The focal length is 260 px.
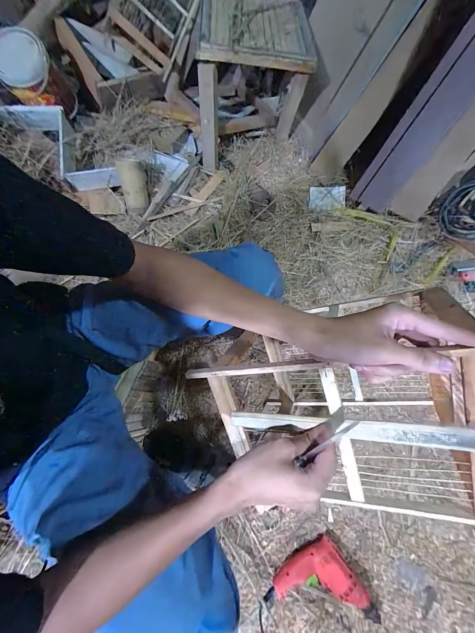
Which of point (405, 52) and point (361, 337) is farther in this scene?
point (405, 52)

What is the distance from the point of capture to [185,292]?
330 millimetres

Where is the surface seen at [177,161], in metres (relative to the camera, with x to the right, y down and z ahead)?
(-0.231, -0.596, 1.015)

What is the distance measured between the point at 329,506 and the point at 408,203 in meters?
1.033

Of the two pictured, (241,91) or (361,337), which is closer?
(361,337)

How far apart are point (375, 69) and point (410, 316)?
3.443 feet

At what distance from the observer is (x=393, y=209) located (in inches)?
37.34

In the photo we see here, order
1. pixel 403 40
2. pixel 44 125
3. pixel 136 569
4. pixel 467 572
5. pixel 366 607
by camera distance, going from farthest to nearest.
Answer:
pixel 44 125 → pixel 403 40 → pixel 467 572 → pixel 366 607 → pixel 136 569

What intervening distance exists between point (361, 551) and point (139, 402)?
708 millimetres

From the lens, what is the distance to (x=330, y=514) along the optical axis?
2.409 feet

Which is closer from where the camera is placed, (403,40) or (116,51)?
(403,40)

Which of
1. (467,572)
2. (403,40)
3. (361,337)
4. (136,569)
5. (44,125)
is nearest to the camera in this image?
(361,337)

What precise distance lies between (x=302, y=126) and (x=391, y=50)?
0.326m

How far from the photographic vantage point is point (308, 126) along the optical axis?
104.4cm

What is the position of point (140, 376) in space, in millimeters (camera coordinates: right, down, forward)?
(-217, 133, 591)

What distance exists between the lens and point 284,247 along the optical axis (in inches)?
37.64

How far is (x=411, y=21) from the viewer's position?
2.461ft

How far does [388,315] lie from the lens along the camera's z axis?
9.89 inches

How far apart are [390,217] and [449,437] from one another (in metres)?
0.919

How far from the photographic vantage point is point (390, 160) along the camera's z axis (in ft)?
2.875

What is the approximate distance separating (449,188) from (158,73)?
113.9cm

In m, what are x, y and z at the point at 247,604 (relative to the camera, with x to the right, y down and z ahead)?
(0.025, 0.716, 0.657)

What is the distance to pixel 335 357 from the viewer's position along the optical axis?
260 millimetres
